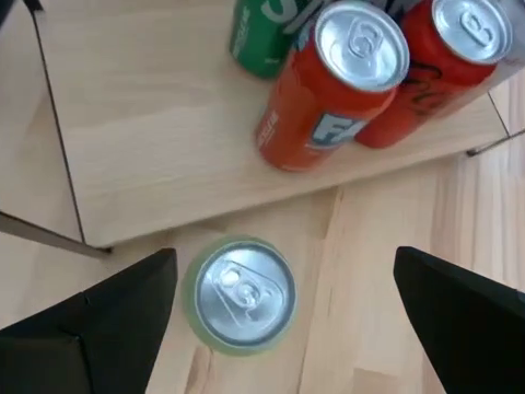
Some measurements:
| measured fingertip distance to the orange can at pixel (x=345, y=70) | 4.6 inches |
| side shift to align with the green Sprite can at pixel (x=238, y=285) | 0.8 inches left |
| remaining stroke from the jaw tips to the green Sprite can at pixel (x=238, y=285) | 2.3 inches |
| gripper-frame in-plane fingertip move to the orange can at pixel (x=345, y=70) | 1.4 inches right, 2.1 inches up |
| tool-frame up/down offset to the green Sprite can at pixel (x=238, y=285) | 1.9 inches down |
